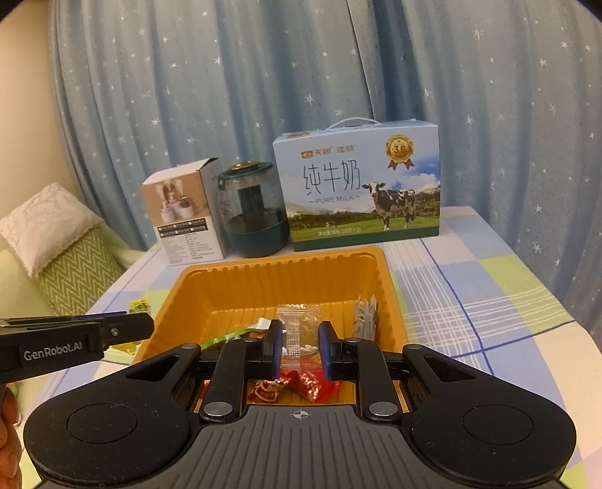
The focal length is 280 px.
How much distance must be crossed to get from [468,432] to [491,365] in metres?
0.270

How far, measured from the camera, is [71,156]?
104.8cm

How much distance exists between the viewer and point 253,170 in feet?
1.491

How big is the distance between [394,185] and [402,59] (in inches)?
14.77

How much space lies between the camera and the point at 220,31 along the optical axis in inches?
22.67

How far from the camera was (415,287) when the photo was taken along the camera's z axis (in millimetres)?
374

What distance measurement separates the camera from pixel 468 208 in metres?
0.558

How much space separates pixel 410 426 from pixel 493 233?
0.541 m

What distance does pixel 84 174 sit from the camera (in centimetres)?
109.0

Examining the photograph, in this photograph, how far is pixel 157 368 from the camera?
0.076 metres

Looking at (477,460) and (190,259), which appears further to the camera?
(190,259)

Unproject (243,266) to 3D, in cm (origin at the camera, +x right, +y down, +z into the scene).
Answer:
(-7.3, 0.9, 36.3)

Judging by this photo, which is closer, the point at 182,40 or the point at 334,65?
the point at 334,65

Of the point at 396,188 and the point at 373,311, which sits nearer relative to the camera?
the point at 373,311

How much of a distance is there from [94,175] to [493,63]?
1.610m

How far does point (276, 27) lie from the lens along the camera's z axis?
556mm

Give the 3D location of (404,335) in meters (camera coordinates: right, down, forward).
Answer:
(0.092, 0.066, 0.229)
